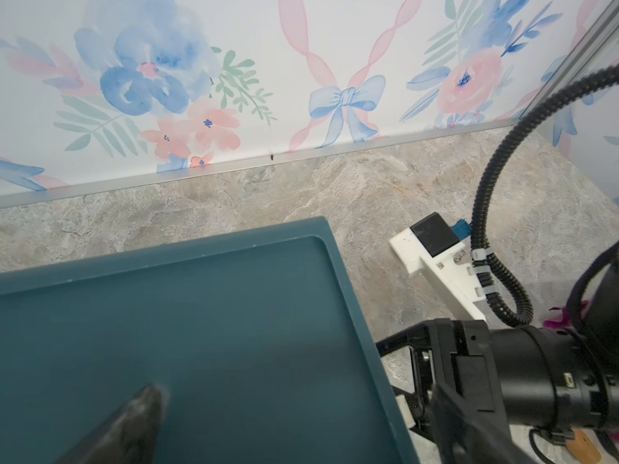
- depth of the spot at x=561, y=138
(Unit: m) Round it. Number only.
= 0.65
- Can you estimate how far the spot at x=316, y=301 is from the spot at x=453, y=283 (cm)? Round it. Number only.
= 13
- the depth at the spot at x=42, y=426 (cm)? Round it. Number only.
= 9
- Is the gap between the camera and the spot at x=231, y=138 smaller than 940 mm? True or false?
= true
